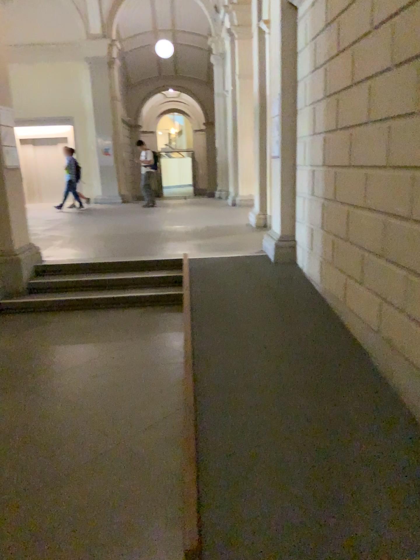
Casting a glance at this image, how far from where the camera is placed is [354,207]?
11.0 ft

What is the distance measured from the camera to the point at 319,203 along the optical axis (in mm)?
4223

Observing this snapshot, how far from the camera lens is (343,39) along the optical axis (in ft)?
11.3

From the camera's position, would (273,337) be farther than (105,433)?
Yes

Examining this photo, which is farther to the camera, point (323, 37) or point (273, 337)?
point (323, 37)

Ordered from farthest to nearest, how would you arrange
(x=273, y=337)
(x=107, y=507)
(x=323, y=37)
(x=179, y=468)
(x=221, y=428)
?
(x=323, y=37) > (x=273, y=337) > (x=221, y=428) > (x=179, y=468) > (x=107, y=507)

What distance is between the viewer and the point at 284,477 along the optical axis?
2.22m

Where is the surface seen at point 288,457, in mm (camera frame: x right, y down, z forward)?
(400, 921, 2346)

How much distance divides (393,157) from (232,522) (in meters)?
2.11

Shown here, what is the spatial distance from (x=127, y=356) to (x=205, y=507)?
1923 mm

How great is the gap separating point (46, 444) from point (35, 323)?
2.22 meters

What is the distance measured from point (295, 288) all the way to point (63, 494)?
2.92 meters

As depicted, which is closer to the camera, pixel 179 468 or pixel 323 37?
pixel 179 468

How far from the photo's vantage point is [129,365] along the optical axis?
3664 millimetres

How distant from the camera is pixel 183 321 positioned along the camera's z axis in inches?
147

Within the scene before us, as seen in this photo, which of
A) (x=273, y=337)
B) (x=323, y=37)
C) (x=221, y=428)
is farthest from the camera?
(x=323, y=37)

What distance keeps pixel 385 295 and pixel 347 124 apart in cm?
134

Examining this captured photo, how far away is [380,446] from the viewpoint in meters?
2.40

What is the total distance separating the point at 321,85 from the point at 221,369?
8.50ft

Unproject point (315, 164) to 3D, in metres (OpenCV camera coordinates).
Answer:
(0.98, -1.02, 4.32)

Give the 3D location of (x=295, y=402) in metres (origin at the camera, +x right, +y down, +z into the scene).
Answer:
(0.51, 0.77, 2.78)

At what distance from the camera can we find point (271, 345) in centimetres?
347

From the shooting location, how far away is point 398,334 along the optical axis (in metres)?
2.71
